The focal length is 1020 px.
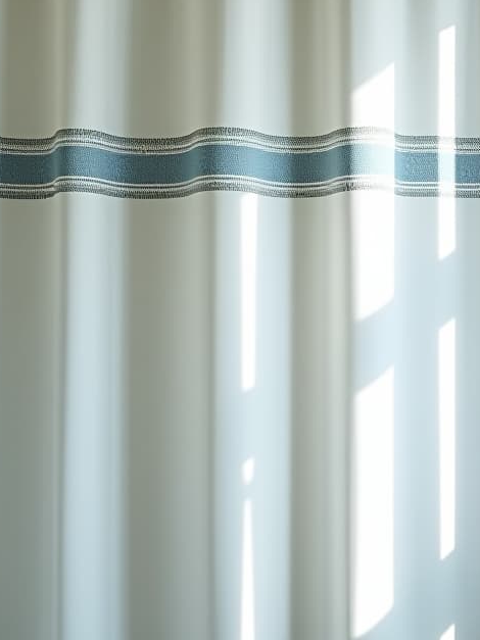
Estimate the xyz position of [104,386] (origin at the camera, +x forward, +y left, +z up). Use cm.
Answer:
(201, 27, -13)

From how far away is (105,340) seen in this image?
202 centimetres

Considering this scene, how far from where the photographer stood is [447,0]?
2.06 metres

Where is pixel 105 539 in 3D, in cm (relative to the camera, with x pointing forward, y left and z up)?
(199, 26, -43)

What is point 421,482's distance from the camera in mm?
2000

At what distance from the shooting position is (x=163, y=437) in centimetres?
202

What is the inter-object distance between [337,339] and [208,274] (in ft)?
0.93

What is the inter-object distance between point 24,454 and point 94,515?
193mm

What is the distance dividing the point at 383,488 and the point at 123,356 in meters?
0.57

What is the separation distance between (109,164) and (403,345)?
0.68 meters

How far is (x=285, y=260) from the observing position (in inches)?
80.4

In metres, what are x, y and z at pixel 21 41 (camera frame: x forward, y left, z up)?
(2.09, 0.43, 0.55)

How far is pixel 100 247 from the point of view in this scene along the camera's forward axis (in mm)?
2026

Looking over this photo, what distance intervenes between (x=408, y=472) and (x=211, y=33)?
949 mm

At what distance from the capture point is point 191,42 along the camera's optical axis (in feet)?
6.78

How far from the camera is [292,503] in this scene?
2015mm

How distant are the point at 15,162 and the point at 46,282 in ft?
0.80

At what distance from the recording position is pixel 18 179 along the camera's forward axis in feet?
6.77
